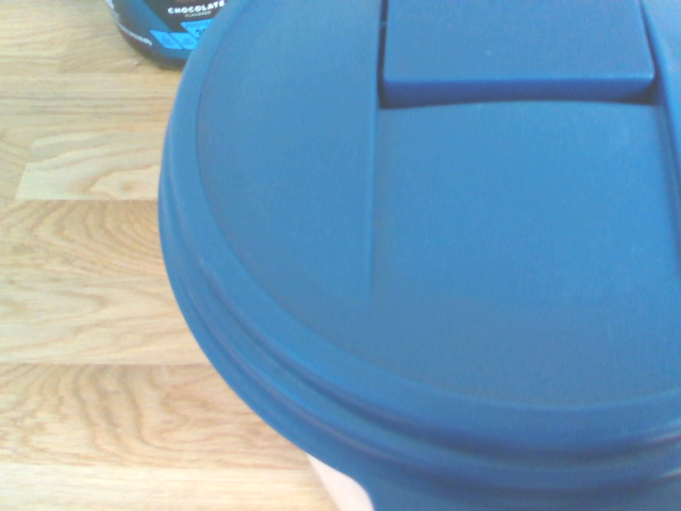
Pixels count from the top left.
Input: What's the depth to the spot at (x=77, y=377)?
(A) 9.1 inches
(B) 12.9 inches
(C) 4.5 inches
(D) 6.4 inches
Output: B
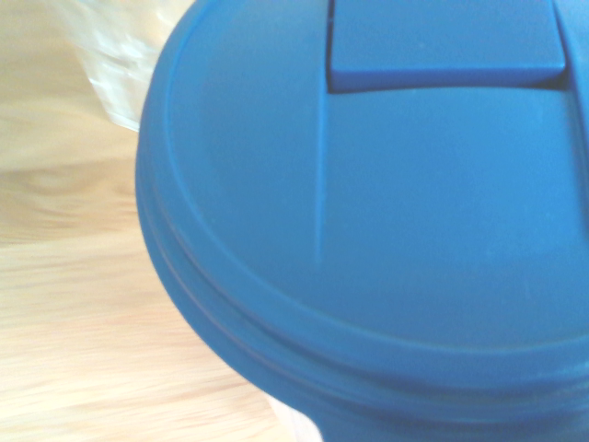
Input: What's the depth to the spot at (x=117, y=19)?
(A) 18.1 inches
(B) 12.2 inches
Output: B
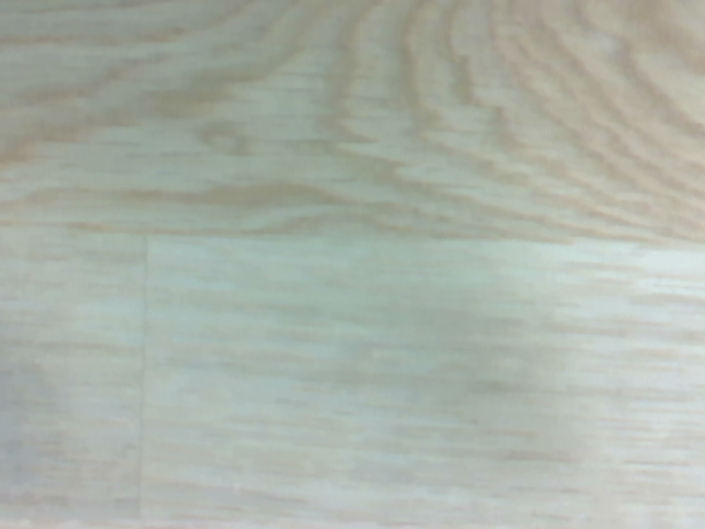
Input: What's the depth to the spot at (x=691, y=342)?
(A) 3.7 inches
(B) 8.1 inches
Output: B
